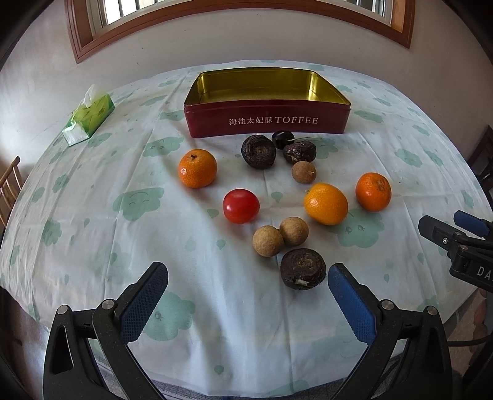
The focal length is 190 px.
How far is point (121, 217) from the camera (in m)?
0.177
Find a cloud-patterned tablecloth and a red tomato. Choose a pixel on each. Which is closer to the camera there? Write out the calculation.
Cloud-patterned tablecloth: at (92, 215), depth ~ 17.9 cm
Red tomato: at (241, 205), depth ~ 15.5 cm
Comparison: 15.5 < 17.9
Closer: red tomato
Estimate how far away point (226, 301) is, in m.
0.132
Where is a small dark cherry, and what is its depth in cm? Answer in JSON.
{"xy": [283, 139], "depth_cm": 21.0}
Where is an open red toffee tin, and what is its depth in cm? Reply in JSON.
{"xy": [267, 122], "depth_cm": 23.0}
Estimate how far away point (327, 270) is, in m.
0.143
